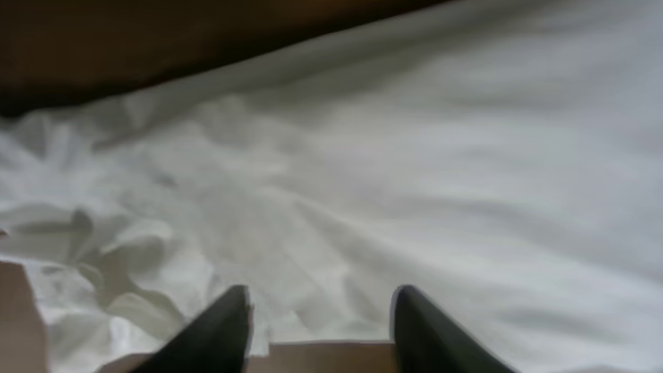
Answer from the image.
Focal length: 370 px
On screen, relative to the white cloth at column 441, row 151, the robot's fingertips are lower.
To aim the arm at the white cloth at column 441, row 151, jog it 57 mm right and 6 mm up.
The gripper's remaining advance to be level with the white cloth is 90 mm.
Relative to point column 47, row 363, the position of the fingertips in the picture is higher.
